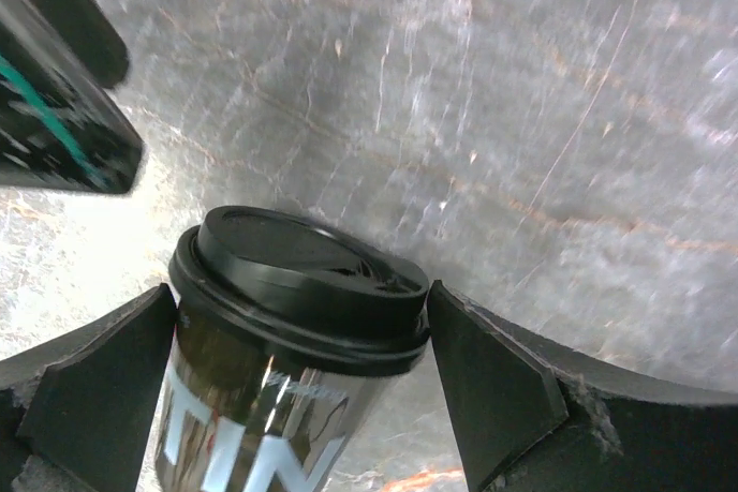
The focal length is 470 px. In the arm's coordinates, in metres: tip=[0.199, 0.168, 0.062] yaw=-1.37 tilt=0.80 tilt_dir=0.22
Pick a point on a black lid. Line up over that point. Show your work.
Black lid: at (322, 298)
Where the gripper would land: (300, 295)
Error right in the picture ≈ 0.006 m
Error up in the picture ≈ 0.004 m
Picture right, in the arm's axes = (cos(yaw), sin(yaw)) = (cos(-1.37), sin(-1.37)) = (0.199, -0.980)
Picture up, in the arm's axes = (-sin(yaw), cos(yaw)) = (0.980, 0.199)
Move = error right * picture right + error up * picture up = 0.006 * (0.199, -0.980) + 0.004 * (0.980, 0.199) = (0.005, -0.005) m
New position = tip + move = (0.199, 0.168) + (0.005, -0.005) = (0.204, 0.163) m
Length of the move = sqrt(0.005^2 + (-0.005)^2) = 0.007 m
Lined up before the move (within 0.02 m)? 0.007 < 0.02, so yes
